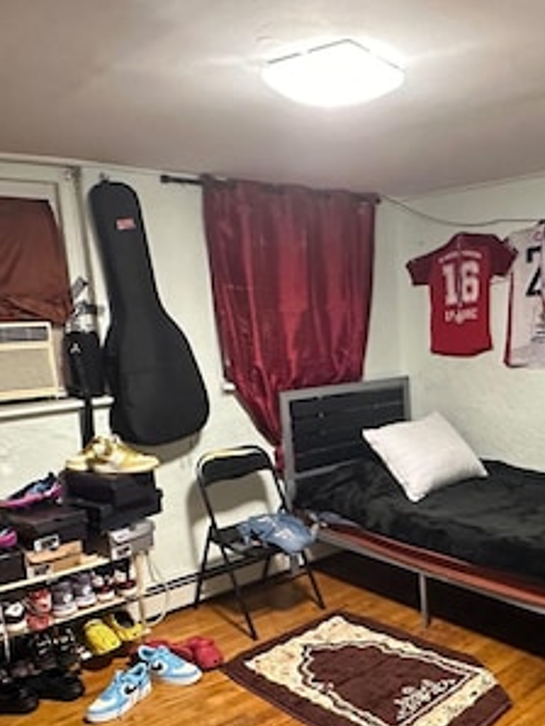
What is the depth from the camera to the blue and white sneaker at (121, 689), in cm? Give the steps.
Opposite edges: (147, 664), (88, 723)
Real size across the line of sight ≈ 32.6 cm
Size in the image = √((147 − 88)² + (723 − 664)²) = 83 px
Focal length ≈ 700 px
Distance = focal length × real size ÷ size in the image = 700 × 32.6 ÷ 83 = 274.9 cm
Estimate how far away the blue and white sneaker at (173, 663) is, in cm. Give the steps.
Opposite edges: (138, 647), (195, 683)
Real size across the line of sight ≈ 28.4 cm
Size in the image = √((195 − 138)² + (683 − 647)²) = 67 px
Distance = focal length × real size ÷ size in the image = 700 × 28.4 ÷ 67 = 296.7 cm
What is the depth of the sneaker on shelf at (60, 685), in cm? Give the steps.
Opposite edges: (29, 681), (85, 687)
Real size across the line of sight ≈ 22.5 cm
Size in the image = √((85 − 29)² + (687 − 681)²) = 56 px
Distance = focal length × real size ÷ size in the image = 700 × 22.5 ÷ 56 = 281.2 cm
